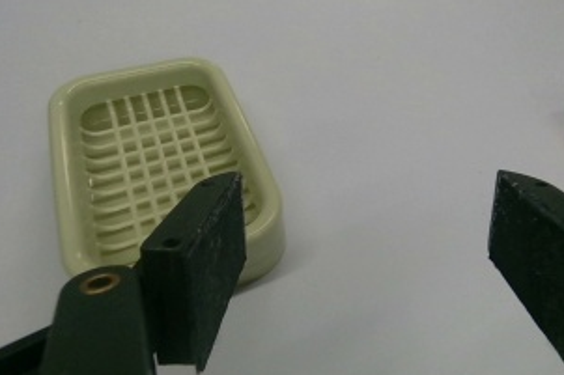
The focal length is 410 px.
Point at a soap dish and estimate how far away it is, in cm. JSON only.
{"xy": [150, 133], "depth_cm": 21.2}
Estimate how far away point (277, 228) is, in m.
0.17
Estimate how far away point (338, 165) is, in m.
0.22
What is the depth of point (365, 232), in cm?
19.9
